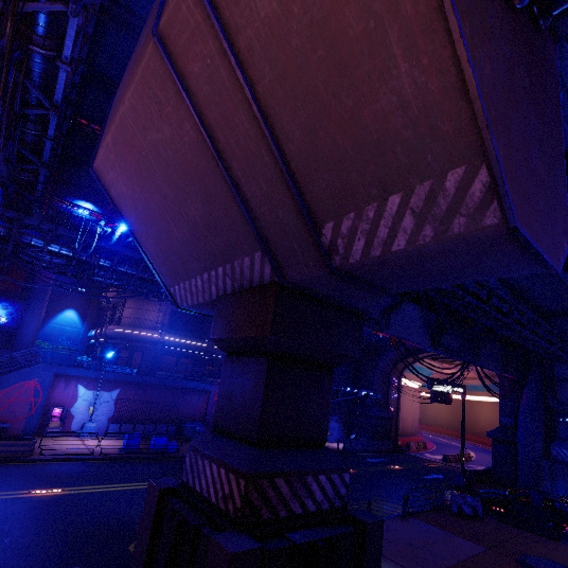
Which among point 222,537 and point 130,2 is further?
point 130,2

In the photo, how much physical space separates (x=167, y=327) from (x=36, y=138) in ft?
75.4

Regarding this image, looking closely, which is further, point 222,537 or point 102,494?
point 102,494

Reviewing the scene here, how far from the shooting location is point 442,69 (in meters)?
3.62

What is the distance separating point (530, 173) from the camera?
4.29 metres

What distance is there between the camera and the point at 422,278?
18.8ft

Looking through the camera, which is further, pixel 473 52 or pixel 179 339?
pixel 179 339

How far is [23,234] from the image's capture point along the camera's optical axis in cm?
1979

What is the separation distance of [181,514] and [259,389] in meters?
2.86

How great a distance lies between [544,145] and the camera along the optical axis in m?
4.92

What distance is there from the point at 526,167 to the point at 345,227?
7.97 ft

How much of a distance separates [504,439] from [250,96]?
103 ft

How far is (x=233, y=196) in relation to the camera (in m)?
6.88

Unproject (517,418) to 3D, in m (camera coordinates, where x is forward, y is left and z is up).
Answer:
(26.21, -19.13, -11.01)

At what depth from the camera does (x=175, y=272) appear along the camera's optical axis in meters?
10.4

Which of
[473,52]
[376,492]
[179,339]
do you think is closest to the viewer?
[473,52]

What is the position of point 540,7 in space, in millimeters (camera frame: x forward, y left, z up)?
(5250, -3911, 4172)

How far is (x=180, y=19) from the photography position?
5.69m

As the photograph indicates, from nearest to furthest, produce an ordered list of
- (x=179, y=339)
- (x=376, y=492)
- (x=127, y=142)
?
(x=127, y=142), (x=376, y=492), (x=179, y=339)

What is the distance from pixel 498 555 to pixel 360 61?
1728 cm

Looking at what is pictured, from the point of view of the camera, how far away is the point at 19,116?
45.8 ft

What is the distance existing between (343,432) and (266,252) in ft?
120

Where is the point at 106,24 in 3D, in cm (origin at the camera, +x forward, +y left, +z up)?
(1531, 739, 1077)
